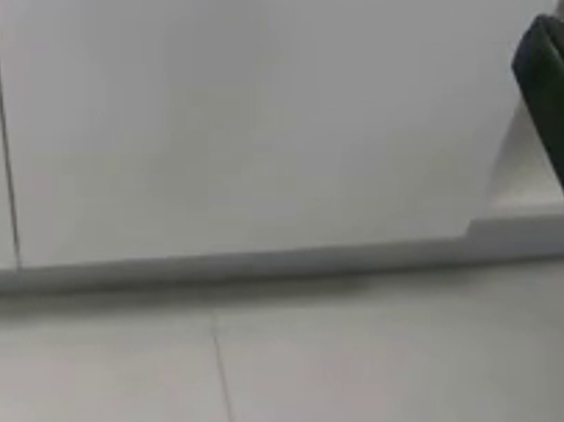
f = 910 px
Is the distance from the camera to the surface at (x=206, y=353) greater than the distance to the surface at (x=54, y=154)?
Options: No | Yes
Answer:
Yes
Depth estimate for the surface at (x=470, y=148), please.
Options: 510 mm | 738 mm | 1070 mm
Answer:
738 mm
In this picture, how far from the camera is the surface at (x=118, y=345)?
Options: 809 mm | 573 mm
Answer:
809 mm
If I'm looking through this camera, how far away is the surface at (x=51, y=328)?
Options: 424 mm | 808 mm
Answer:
808 mm
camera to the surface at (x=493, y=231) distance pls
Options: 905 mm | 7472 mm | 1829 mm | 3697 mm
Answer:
905 mm
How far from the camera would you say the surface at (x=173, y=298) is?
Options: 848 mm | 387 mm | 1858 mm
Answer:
848 mm
